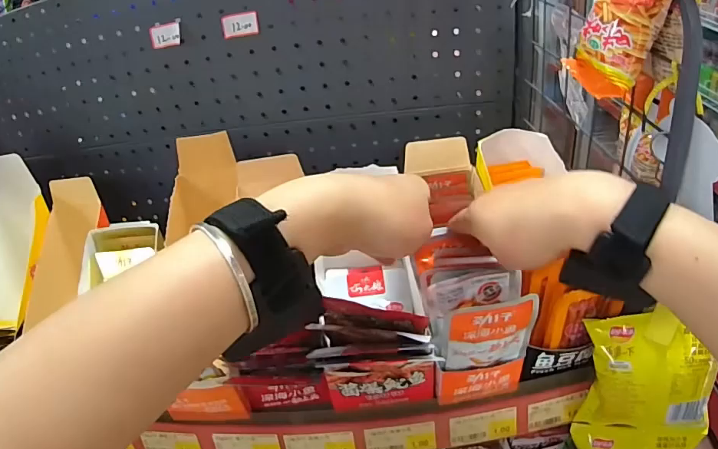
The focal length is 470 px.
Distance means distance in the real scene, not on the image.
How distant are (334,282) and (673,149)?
33.7cm

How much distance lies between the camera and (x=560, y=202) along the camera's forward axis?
0.246 m

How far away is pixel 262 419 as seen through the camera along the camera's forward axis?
1.250 feet

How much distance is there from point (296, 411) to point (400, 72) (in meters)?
0.362

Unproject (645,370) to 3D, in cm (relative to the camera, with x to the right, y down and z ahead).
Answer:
(21.6, 11.9, 30.0)

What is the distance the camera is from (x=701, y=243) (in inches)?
7.73

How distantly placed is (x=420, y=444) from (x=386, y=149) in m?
0.329

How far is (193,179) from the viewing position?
0.487 m

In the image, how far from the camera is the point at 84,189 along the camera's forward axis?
0.448 m

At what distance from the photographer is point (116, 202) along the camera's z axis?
0.577 metres

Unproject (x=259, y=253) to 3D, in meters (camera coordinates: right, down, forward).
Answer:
(-0.046, 0.014, 0.213)

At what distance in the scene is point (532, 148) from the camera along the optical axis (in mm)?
468

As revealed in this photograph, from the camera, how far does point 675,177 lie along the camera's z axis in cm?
26.2

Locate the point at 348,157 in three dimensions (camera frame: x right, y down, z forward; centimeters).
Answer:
(-1.3, -7.9, 55.4)

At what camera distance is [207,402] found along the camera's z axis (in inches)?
14.25

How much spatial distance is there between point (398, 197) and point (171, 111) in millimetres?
359

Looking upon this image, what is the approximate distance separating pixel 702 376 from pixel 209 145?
0.507 m

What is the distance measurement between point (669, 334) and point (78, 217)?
0.573m
